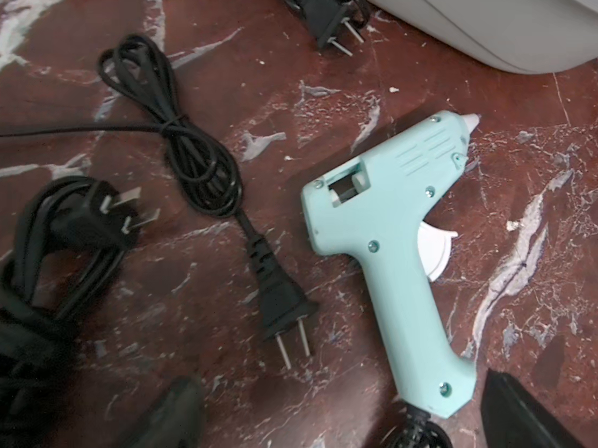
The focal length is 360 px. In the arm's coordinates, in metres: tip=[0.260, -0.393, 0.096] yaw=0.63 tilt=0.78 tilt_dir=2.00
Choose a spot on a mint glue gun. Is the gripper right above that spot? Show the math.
Mint glue gun: pixel (385, 221)
Spot straight below the gripper: (307, 349)
Gap right in the image ≈ 0.032 m
Gap up in the image ≈ 0.054 m
Image right, in the arm's axes = (cos(yaw), sin(yaw)) = (cos(0.63), sin(0.63)) = (0.808, 0.589)
Image up, in the arm's axes = (-sin(yaw), cos(yaw)) = (-0.589, 0.808)
Move = gap right · image right + gap up · image up = 0.032 · (0.808, 0.589) + 0.054 · (-0.589, 0.808) = (-0.006, 0.062) m
New position = tip + move = (0.260, -0.393) + (-0.006, 0.062) = (0.254, -0.331) m
Distance to move = √((-0.006)² + 0.062²) = 0.062 m
Lined up (within 0.02 m)? 0.062 ≥ 0.02, so no
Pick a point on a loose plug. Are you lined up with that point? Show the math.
Loose plug: pixel (282, 309)
Spot straight below the gripper: (307, 349)
Gap right in the image ≈ -0.013 m
Gap up in the image ≈ 0.017 m
Image right, in the arm's axes = (cos(yaw), sin(yaw)) = (cos(0.63), sin(0.63)) = (0.808, 0.589)
Image up, in the arm's axes = (-sin(yaw), cos(yaw)) = (-0.589, 0.808)
Move = gap right · image right + gap up · image up = -0.013 · (0.808, 0.589) + 0.017 · (-0.589, 0.808) = (-0.021, 0.006) m
New position = tip + move = (0.260, -0.393) + (-0.021, 0.006) = (0.239, -0.387) m
Distance to move = √((-0.021)² + 0.006²) = 0.022 m
Lined up (within 0.02 m)? 0.022 ≥ 0.02, so no
